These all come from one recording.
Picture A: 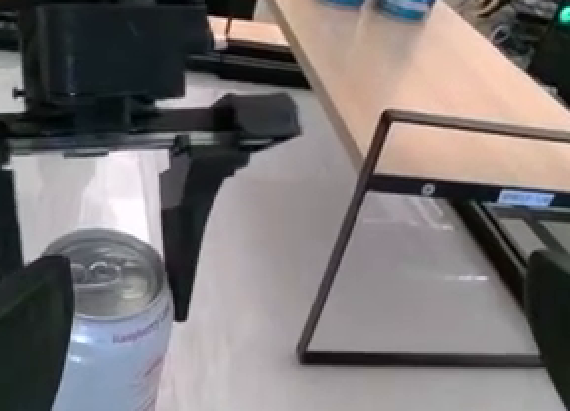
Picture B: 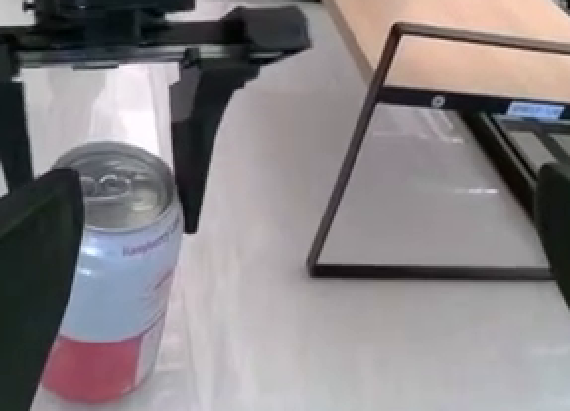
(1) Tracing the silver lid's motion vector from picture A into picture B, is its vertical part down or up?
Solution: up
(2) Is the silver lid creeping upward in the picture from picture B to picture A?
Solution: no
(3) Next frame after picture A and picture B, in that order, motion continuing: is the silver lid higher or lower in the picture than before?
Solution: higher
